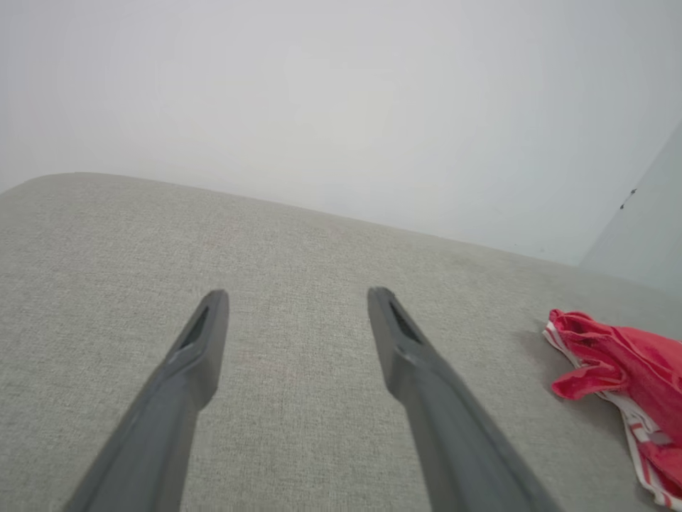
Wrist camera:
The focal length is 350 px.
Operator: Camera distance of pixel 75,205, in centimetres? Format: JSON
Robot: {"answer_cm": 35.5}
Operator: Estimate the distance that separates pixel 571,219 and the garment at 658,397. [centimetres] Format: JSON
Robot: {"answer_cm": 60.7}
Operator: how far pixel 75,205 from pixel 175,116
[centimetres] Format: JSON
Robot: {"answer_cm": 27.9}
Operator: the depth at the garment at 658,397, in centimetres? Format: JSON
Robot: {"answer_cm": 26.1}
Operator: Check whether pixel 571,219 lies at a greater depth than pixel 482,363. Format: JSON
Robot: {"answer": true}
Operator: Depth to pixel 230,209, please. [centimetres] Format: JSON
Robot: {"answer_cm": 43.6}
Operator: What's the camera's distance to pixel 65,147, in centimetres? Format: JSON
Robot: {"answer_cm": 56.6}
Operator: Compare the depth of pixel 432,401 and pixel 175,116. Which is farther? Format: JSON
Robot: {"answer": "pixel 175,116"}
